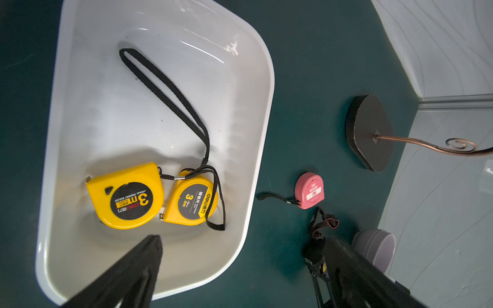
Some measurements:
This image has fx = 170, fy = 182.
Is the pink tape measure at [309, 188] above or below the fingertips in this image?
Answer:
above
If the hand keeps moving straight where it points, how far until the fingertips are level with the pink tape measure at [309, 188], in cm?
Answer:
17.8 cm
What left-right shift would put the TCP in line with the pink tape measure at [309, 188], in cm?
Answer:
11.4 cm to the right
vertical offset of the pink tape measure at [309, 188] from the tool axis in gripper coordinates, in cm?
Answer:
10.6 cm down
